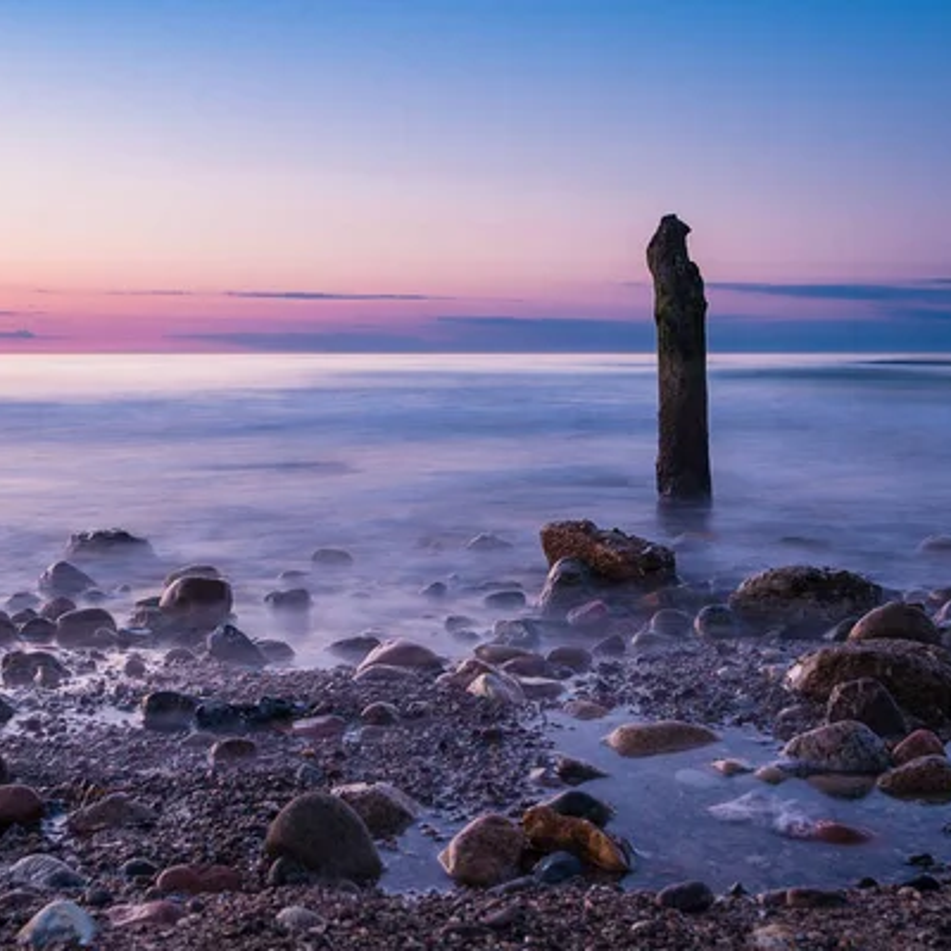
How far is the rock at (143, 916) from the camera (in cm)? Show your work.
Edge pixels: (110, 918), (185, 911)
Real size ≈ 19.5 cm
Apparent size = sqrt((185 - 110)^2 + (918 - 911)^2) = 75 px
Focal length ≈ 1200 px
Depth = focal length * real size / apparent size = 1200 * 19.5 / 75 = 312.0 cm
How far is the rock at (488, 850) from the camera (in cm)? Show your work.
Edge pixels: (441, 852), (524, 852)
Real size ≈ 24.5 cm
Apparent size = 524 - 441 = 83 px
Depth = focal length * real size / apparent size = 1200 * 24.5 / 83 = 354.2 cm
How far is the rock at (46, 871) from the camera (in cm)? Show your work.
Edge pixels: (6, 874), (82, 875)
Real size ≈ 21.7 cm
Apparent size = sqrt((82 - 6)^2 + (875 - 874)^2) = 76 px
Depth = focal length * real size / apparent size = 1200 * 21.7 / 76 = 342.6 cm
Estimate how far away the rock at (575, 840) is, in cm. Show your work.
Edge pixels: (520, 822), (629, 858)
Real size ≈ 34.3 cm
Apparent size = sqrt((629 - 520)^2 + (858 - 822)^2) = 115 px
Depth = focal length * real size / apparent size = 1200 * 34.3 / 115 = 357.9 cm
